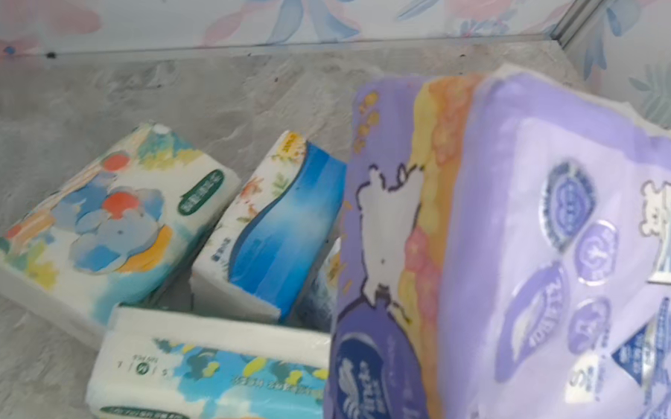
- Which of the two, pixel (335, 142) or pixel (341, 406), is further from the camera?
- Pixel (335, 142)
- How far does pixel (115, 44) lie from the point of view of this shot?
- 0.542 m
- Q: distance between pixel (115, 44) and pixel (335, 142)?
- 0.226 m
- How far back from the lens is pixel (255, 57)?
- 0.575 m
